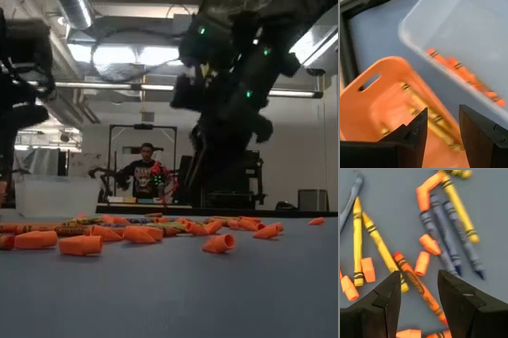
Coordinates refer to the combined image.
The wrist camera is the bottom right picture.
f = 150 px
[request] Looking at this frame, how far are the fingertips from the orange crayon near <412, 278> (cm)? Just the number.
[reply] 4.4
